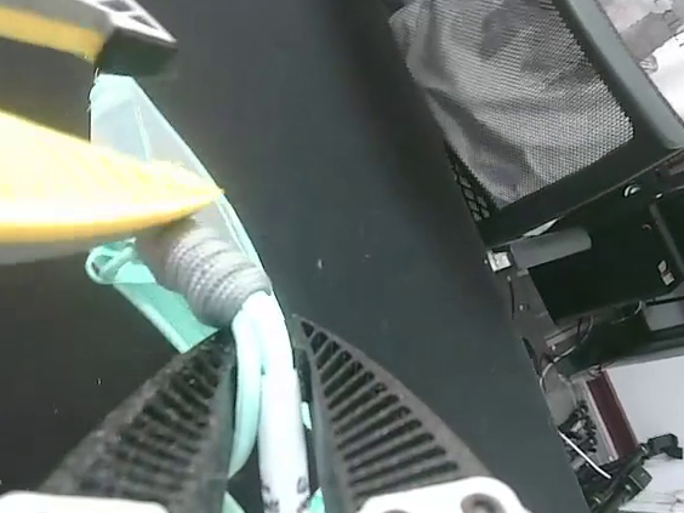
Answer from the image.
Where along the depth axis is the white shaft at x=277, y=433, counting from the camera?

roughly 0.105 m

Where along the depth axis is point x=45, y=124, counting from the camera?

roughly 0.333 m

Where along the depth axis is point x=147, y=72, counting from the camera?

roughly 0.133 m

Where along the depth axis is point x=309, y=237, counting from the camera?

roughly 0.425 m

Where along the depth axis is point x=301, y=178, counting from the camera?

roughly 0.443 m

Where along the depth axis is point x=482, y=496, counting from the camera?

roughly 0.081 m

